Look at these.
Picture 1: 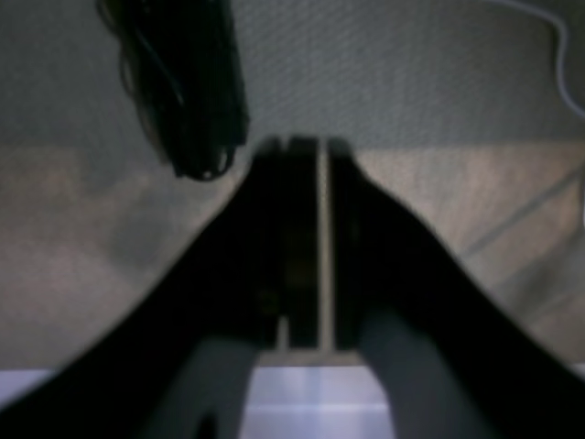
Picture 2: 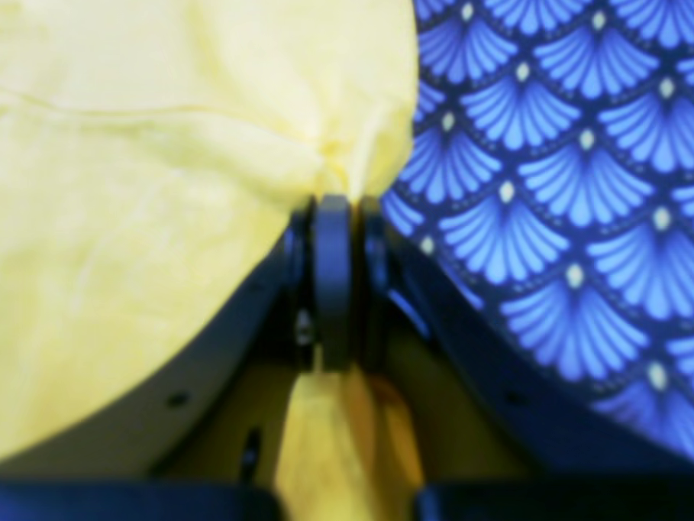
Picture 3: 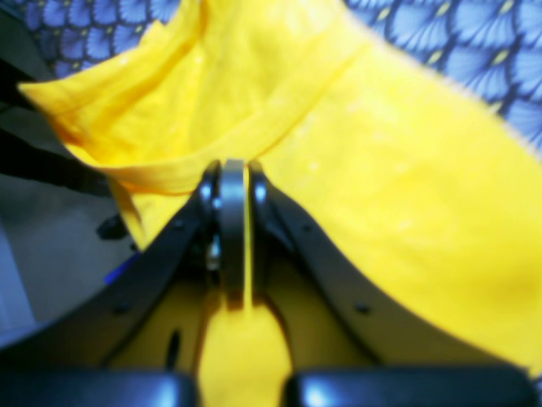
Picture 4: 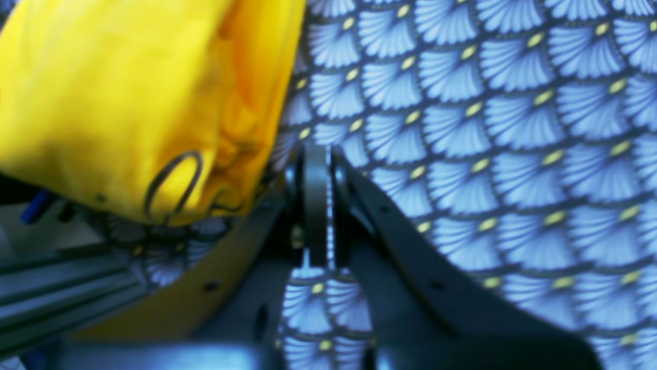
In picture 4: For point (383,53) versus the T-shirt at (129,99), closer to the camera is the T-shirt at (129,99).
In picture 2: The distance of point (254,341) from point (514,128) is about 9.6 centimetres.
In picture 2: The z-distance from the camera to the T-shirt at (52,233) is 12.9 centimetres.
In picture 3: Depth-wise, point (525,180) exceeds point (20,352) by 10.0 centimetres.
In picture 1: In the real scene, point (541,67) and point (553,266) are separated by 33.0 centimetres, point to point.
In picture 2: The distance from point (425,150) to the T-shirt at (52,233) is 11.7 centimetres.
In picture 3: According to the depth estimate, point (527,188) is 14.2 centimetres from the camera.
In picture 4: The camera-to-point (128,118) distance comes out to 11.5 centimetres.
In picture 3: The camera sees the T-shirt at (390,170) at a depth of 15.5 centimetres.
